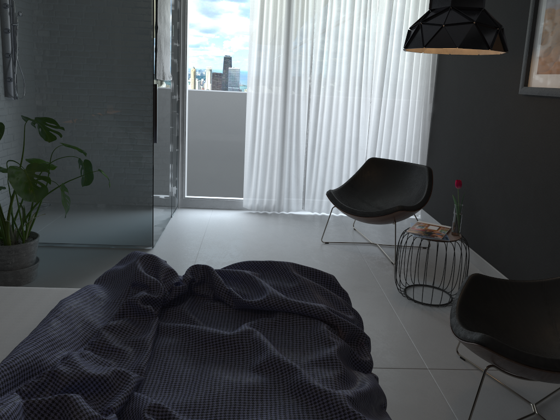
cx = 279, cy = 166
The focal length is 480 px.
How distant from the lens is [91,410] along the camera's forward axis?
43.9 inches

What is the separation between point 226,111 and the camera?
191 inches

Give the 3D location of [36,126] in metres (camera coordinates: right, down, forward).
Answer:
(-1.79, -0.30, 3.56)

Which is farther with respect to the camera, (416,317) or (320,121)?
(320,121)

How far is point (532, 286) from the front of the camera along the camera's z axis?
234cm

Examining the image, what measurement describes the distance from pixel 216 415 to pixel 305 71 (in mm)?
3803

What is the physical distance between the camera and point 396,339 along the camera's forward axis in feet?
8.60

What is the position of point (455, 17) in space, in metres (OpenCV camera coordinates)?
(0.97, -0.82, 2.67)

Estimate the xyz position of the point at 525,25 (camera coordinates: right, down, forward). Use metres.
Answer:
(1.62, -0.93, 3.19)

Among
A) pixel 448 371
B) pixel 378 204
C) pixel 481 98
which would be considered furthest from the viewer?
pixel 378 204

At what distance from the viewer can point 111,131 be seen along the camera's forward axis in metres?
3.59

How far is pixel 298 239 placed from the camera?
13.6 ft

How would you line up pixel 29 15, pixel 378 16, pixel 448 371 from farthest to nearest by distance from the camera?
pixel 378 16 → pixel 29 15 → pixel 448 371

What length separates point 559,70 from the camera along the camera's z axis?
110 inches

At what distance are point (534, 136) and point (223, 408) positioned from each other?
2.63m

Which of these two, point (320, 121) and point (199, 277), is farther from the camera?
point (320, 121)

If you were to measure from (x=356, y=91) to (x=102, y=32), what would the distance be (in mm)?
2426

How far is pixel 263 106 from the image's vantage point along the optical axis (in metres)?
4.75

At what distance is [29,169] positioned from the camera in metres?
2.67

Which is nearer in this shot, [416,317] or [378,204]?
[416,317]

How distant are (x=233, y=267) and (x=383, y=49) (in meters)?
3.34

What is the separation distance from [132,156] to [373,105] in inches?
95.2

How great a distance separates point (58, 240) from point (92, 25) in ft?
5.41
